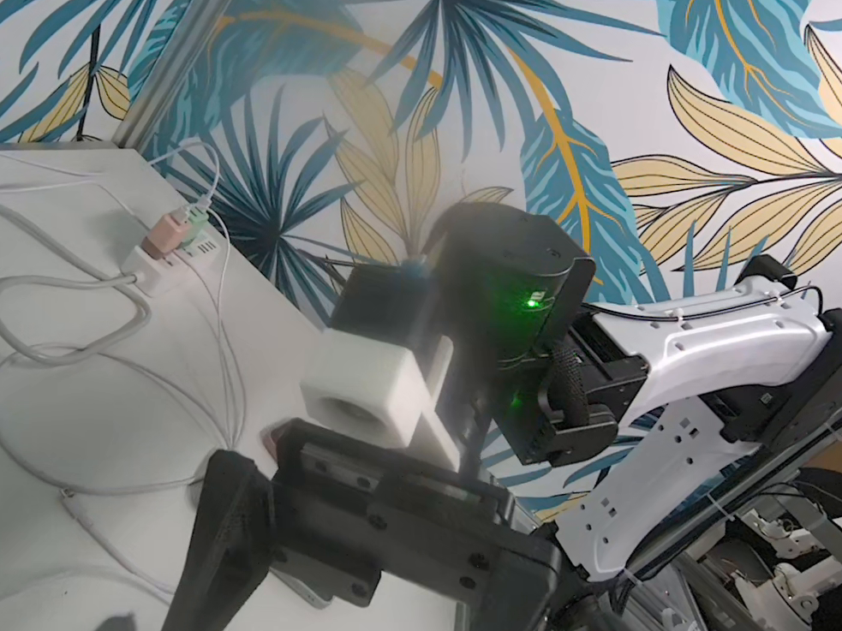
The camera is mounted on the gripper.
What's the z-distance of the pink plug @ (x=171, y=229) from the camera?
643mm

